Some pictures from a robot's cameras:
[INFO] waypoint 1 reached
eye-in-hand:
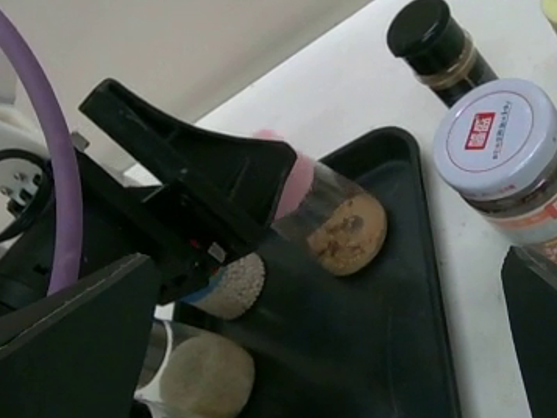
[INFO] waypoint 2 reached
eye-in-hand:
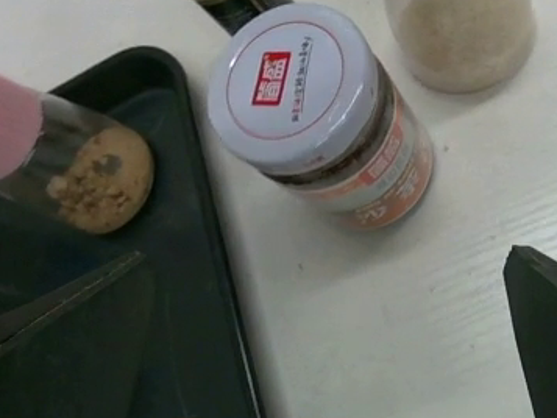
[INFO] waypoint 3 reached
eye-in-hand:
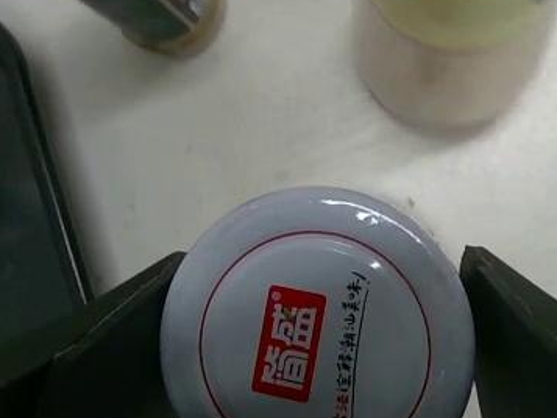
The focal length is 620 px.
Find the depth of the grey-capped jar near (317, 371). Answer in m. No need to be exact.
It's 0.12 m away.

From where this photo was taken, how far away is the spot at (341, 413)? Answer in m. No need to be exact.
Roughly 0.11 m.

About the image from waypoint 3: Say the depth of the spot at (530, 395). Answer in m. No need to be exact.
The camera is 0.09 m from the spot at (530, 395).

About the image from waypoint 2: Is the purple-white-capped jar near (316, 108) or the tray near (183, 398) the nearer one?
It looks like the purple-white-capped jar is nearer.

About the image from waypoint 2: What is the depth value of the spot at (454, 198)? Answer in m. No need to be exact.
Approximately 0.27 m.

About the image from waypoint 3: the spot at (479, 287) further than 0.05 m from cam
Yes

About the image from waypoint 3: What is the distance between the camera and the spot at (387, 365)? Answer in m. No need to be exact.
Around 0.11 m.

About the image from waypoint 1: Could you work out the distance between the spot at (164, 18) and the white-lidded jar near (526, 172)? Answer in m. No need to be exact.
Roughly 0.49 m in a straight line.

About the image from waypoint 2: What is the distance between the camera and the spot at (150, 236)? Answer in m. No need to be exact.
Somewhere near 0.34 m.

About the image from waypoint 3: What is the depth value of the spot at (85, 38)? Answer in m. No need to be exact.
About 0.24 m.

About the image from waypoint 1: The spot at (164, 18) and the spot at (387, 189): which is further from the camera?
The spot at (164, 18), it's more distant.

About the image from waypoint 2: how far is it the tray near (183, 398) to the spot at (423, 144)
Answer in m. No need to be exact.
Estimated: 0.17 m.

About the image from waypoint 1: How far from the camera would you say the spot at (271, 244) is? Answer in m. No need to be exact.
Maybe 0.51 m.

